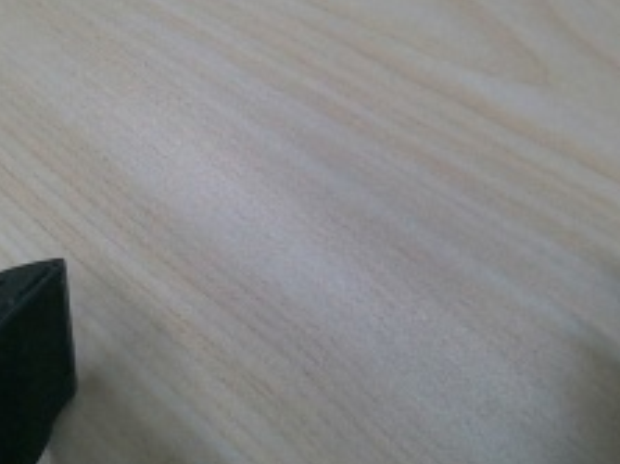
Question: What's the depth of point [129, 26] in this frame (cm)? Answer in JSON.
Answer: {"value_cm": 13.6}

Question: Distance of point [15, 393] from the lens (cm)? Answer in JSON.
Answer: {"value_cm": 6.5}

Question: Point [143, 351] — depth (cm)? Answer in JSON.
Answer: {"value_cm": 10.1}

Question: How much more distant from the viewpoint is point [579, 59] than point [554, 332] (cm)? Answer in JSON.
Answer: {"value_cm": 2.9}

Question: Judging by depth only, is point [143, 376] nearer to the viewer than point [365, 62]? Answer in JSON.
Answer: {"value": true}

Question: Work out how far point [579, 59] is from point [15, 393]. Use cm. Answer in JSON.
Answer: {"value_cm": 12.6}

